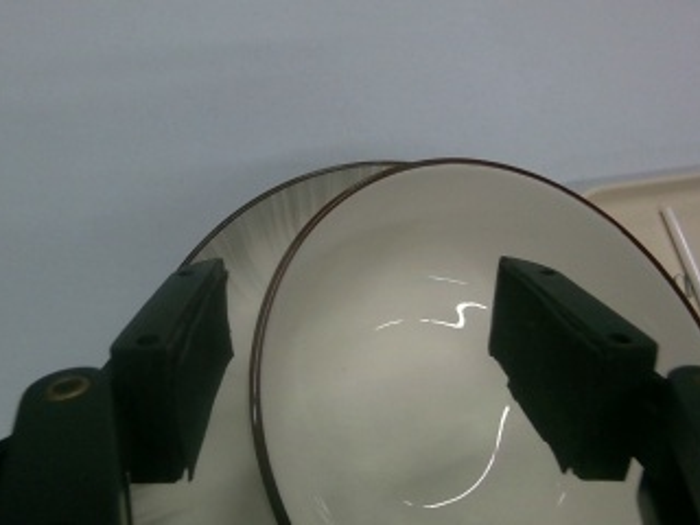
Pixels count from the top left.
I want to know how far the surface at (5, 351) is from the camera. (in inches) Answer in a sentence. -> The distance between the lens and the surface at (5, 351) is 5.7 in.
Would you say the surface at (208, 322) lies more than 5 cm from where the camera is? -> yes
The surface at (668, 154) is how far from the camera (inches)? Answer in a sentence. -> The camera sees the surface at (668, 154) at a depth of 10.5 in.
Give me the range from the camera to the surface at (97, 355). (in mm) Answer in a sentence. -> The z-distance from the camera to the surface at (97, 355) is 152 mm.
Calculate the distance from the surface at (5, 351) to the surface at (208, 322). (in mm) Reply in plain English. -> Straight-line distance, the surface at (5, 351) to the surface at (208, 322): 109 mm.
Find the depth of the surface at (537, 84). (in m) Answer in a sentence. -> The camera is separated from the surface at (537, 84) by 0.258 m.
